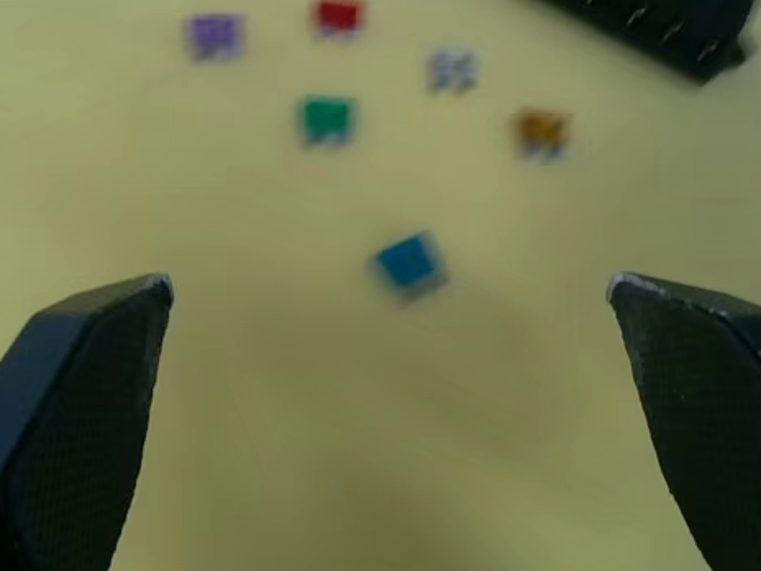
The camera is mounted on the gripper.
Operator: On the screen, to get to the blue fuse near column 407, row 261, which vertical direction does the green fuse near column 327, row 117 need to take?
A: down B: up
Robot: A
Operator: Is the blue fuse near column 407, row 261 over 31 millimetres across?
A: Yes B: No
Robot: B
Operator: Is the green fuse near column 327, row 117 narrow enough for the fingers, given they open to 40 millimetres?
A: No B: Yes
Robot: B
